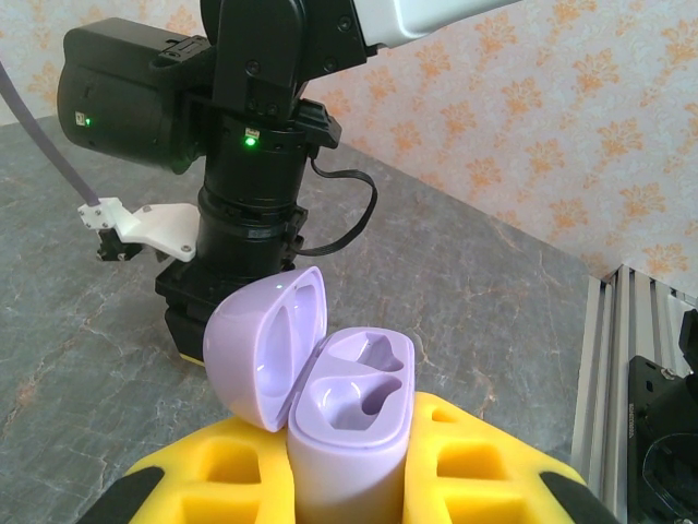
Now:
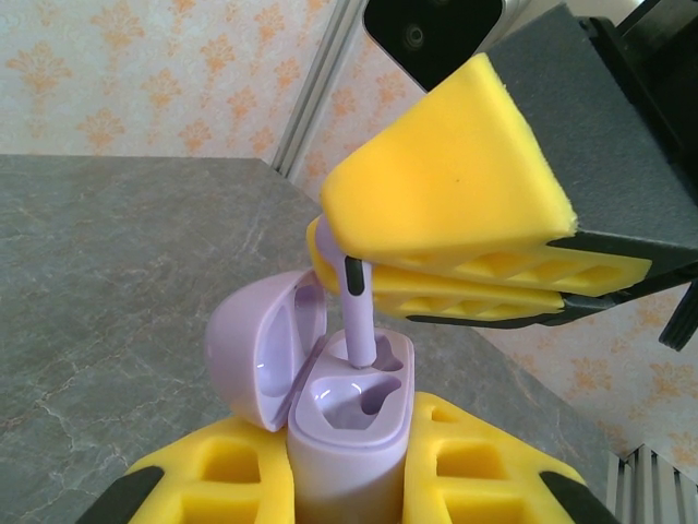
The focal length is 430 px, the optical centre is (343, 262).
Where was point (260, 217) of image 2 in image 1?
hidden
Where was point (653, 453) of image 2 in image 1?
[631, 270]
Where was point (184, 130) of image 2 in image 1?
hidden
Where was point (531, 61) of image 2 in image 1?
out of view
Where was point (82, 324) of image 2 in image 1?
[96, 262]
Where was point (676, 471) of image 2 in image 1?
[652, 280]
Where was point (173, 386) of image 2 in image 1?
hidden
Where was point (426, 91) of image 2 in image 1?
out of view
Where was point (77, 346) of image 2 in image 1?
[99, 279]
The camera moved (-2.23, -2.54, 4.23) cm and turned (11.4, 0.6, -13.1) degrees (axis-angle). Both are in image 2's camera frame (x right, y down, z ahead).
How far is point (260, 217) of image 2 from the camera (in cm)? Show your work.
Same point in image 1: hidden, so can't triangulate
Depth: about 61.4 cm
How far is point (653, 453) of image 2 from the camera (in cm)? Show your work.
Same point in image 1: (631, 270)
Lens distortion: small
Without the rotation = (631, 270) rotated by (-11.4, -0.6, 13.1) degrees = (616, 424)
Parallax in x = 616 - 653 = -37 px
Pixels from centre = 616 - 343 = 273 px
Depth = (focal length * move right - pixels from centre * move ahead) / parallax = (430 * (-2.23) - 273 * 4.23) / (-37) = (-958.9 - 1154.79) / (-37) = -2113.69 / (-37) = 57.1 cm
